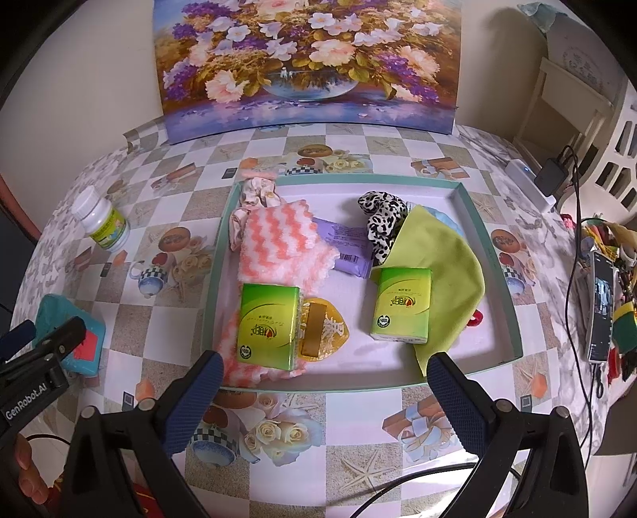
hey which is further back, the pink striped cloth located at <279, 243> or the floral scrunchie located at <255, 191>
Answer in a sentence. -> Of the pink striped cloth located at <279, 243> and the floral scrunchie located at <255, 191>, the more distant from the viewpoint is the floral scrunchie.
What is the distance between the camera and the tray located at <494, 255> in mm? Answer in a sentence. -> The z-distance from the camera to the tray located at <494, 255> is 223 mm.
Which of the green cloth located at <446, 259> and the spot at pixel <437, 155> is at the front, depth-wise? Answer in a sentence. -> Of the green cloth located at <446, 259> and the spot at pixel <437, 155>, the one in front from the camera's view is the green cloth located at <446, 259>.
Determine the distance from the green cloth located at <446, 259> to the spotted scrunchie located at <382, 215>. Give it in mm. Answer in a sentence. -> From the green cloth located at <446, 259> to the spotted scrunchie located at <382, 215> it is 72 mm.
From the camera's point of view, is the spot at pixel <421, 466> or the spot at pixel <130, 391> farther away? Answer in a sentence. -> In this photo, of the spot at pixel <130, 391> and the spot at pixel <421, 466>, the more distant one is the spot at pixel <130, 391>.
Along the viewing direction, how far away is the spotted scrunchie located at <382, 215> in mm? Answer in a sentence. -> Seen from the camera, the spotted scrunchie located at <382, 215> lies at a depth of 213 mm.
How far off is the spot at pixel <274, 471> from whoever took this picture in mm? Answer in a sentence. -> Judging by eye, the spot at pixel <274, 471> is 161 mm from the camera.
